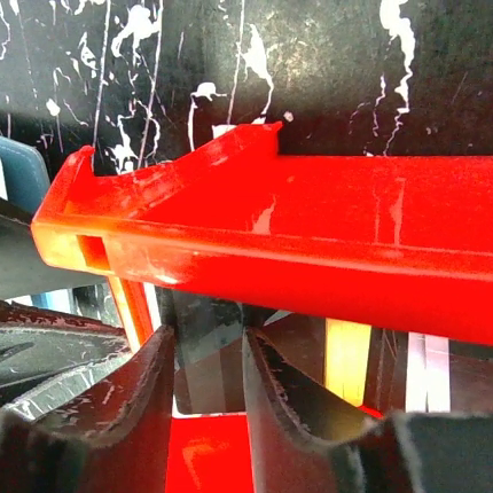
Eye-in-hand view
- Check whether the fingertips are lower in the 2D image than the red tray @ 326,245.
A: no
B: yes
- B
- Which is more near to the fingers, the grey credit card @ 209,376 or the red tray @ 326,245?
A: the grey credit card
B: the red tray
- A
